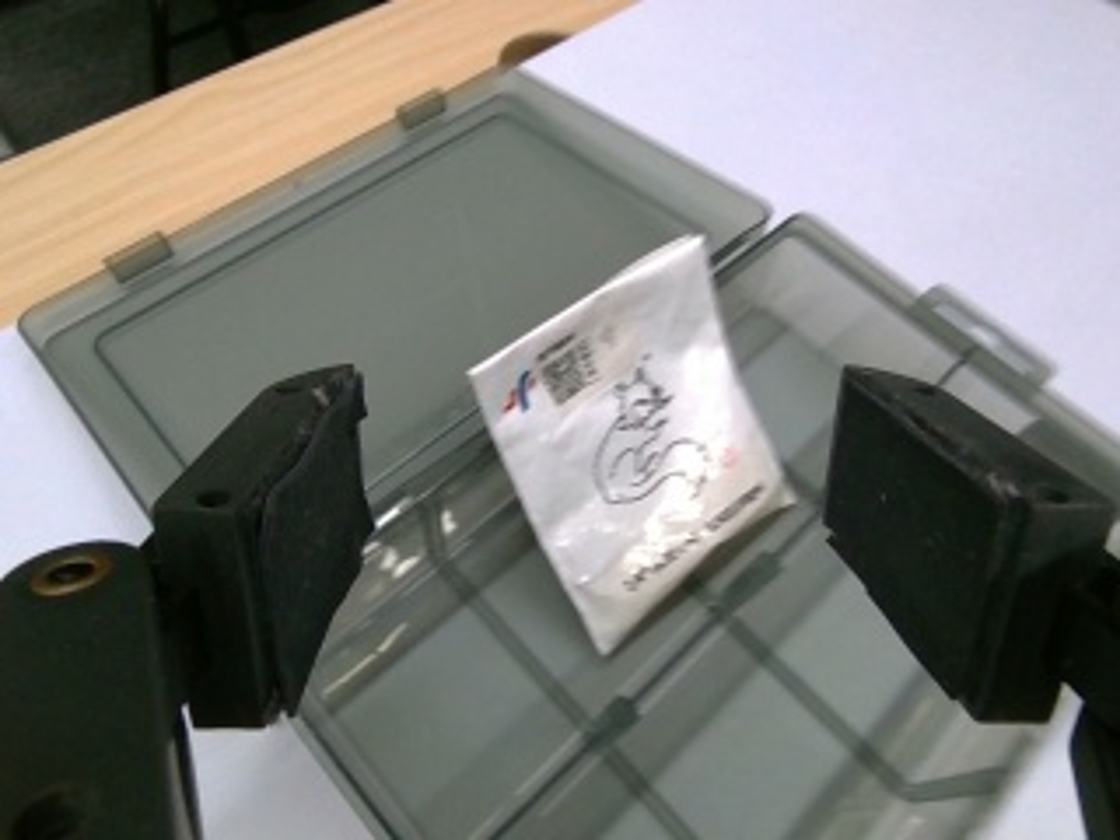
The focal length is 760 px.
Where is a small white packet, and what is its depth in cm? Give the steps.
Location: (628, 435)
Edge pixels: (581, 303), (697, 562)
Apparent span = √((697 − 581)² + (562 − 303)²) = 284 px
Real span ≈ 7.5 cm
Depth = focal length × real span ÷ apparent span = 760 × 7.5 ÷ 284 = 20.1 cm
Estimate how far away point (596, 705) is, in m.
0.193
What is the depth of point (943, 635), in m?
0.082
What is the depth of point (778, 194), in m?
0.296
